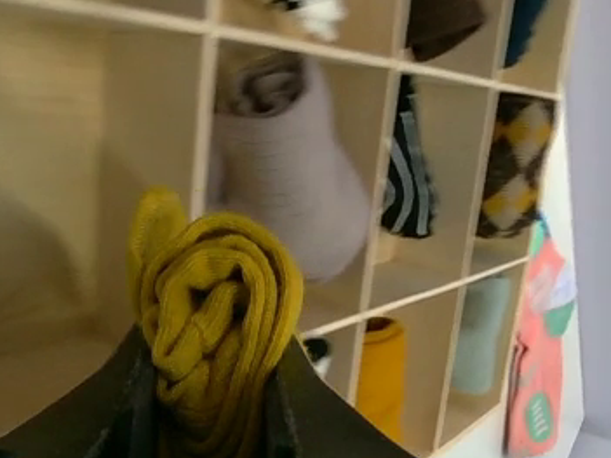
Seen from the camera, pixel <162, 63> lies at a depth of 21 centimeters.
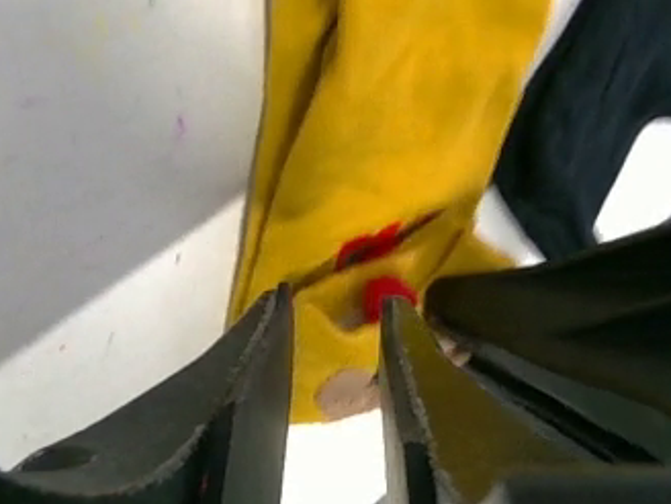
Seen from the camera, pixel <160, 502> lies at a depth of 7 centimeters.
